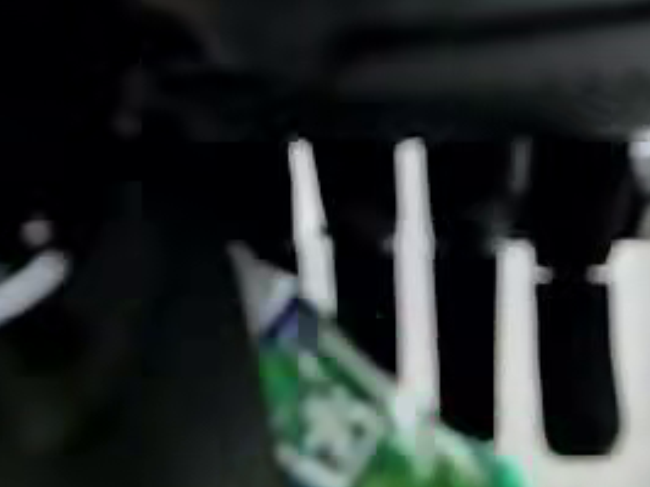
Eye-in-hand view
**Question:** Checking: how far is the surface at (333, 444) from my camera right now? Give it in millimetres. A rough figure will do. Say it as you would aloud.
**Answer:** One hundred twenty-seven millimetres.

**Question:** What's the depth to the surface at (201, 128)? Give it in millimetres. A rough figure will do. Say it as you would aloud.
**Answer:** Seventy-five millimetres.

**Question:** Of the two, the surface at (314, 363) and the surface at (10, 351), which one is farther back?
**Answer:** The surface at (314, 363).

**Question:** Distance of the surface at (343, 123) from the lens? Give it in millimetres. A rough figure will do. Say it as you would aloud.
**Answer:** Seventy-three millimetres.

